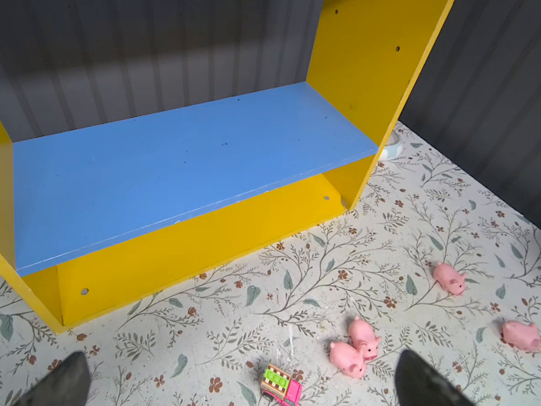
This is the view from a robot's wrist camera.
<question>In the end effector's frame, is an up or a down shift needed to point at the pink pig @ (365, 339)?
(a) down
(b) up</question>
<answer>a</answer>
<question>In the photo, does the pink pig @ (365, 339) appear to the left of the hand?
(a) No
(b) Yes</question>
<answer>a</answer>
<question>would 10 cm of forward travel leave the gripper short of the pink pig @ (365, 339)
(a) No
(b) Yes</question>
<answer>b</answer>
